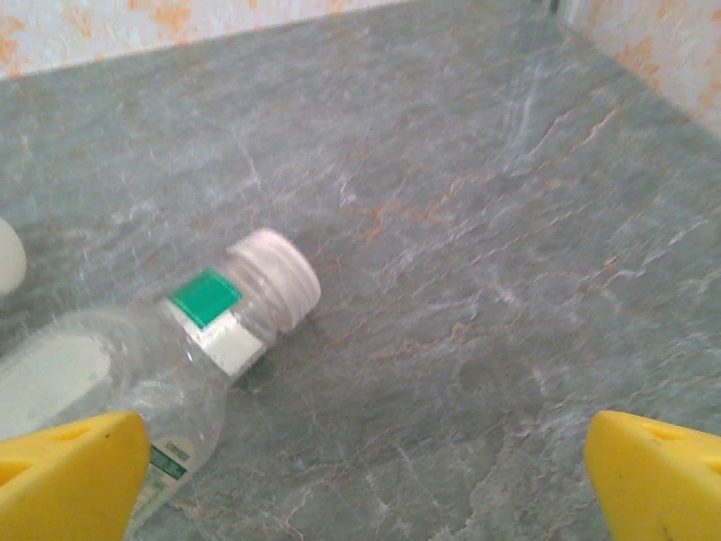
Please tell me the depth of the surface at (590, 29) as seen from the camera. In cm, please. Answer in a sentence.
The camera sees the surface at (590, 29) at a depth of 39.4 cm.
Distance of the white-capped bottle at (214, 338) from the lens (cm)? Answer in a sentence.
The depth at the white-capped bottle at (214, 338) is 15.1 cm.
Figure out whether the surface at (30, 247) or the surface at (180, 53) is nearer the camera. Answer in a sentence.
For the surface at (180, 53) versus the surface at (30, 247), closer to the camera is the surface at (30, 247).
Is the surface at (193, 154) nearer to the camera than the surface at (150, 438), or the other way round? Answer in a sentence.
Comparing the surface at (150, 438) and the surface at (193, 154), the smaller distance from the camera belongs to the surface at (150, 438).
depth check: the surface at (83, 177) vs the surface at (488, 25), which is farther
Answer in a sentence.
Out of the surface at (83, 177) and the surface at (488, 25), the one further from the camera is the surface at (488, 25).
